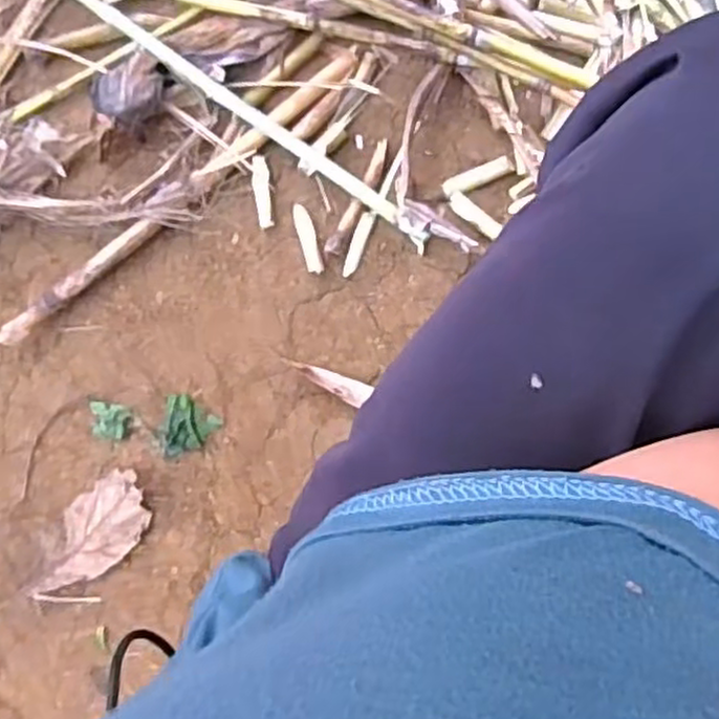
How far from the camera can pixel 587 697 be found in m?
0.114

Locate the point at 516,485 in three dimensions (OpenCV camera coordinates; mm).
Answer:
(41, 31, 186)

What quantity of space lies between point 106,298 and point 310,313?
0.678 ft

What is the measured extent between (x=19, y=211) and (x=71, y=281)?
0.274ft

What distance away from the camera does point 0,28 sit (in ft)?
2.661

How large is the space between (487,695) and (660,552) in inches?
2.32

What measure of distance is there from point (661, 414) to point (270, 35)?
2.057 feet

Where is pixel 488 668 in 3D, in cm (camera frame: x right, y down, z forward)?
(2.1, 4.6, 11.7)

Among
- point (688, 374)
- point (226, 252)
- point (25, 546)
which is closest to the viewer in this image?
point (688, 374)

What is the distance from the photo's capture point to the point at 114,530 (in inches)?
31.19

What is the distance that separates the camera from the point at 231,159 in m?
0.736

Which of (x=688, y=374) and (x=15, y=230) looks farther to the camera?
(x=15, y=230)

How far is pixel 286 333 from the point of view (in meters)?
0.738

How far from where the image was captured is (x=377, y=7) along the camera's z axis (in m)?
0.633

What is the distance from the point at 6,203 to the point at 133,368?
19.6 cm

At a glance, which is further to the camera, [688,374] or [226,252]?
[226,252]

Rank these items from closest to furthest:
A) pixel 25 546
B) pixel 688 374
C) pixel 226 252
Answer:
pixel 688 374, pixel 226 252, pixel 25 546

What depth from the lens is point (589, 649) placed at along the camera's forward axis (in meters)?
0.123

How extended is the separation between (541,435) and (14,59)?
2.536 feet

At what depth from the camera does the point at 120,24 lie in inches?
29.64

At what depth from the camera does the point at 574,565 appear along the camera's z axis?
14.4 centimetres

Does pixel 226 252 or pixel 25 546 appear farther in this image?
pixel 25 546

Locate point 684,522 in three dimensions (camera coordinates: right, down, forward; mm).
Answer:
(74, 36, 161)
